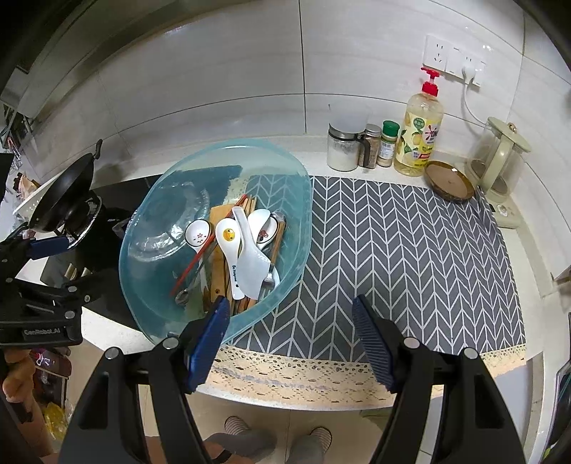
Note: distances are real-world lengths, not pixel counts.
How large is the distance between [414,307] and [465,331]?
11.2 centimetres

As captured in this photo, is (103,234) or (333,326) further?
(103,234)

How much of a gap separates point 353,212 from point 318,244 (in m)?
0.10

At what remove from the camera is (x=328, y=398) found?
22.4 centimetres

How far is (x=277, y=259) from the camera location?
33.1 centimetres

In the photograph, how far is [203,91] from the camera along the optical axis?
41.1 cm

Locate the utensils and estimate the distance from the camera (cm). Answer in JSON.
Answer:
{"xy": [252, 265], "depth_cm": 31.7}

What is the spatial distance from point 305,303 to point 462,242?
0.34m

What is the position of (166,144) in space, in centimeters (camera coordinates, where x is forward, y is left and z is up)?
(53.3, 37.6, 29.9)

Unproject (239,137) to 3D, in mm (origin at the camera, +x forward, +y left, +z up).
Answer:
(523, 136, 281)

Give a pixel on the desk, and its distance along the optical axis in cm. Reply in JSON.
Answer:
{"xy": [286, 388], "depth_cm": 23.4}

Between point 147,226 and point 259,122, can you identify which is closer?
point 147,226

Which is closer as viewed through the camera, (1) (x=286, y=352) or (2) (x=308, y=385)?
(2) (x=308, y=385)

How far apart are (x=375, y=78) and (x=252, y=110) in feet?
0.99

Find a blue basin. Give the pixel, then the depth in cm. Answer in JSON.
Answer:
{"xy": [143, 285], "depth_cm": 23.5}

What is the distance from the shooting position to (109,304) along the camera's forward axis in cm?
31.0

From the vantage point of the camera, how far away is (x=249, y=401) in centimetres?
22.6

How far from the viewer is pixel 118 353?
60 millimetres

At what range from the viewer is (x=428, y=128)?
0.35 meters

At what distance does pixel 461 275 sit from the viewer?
0.996 ft
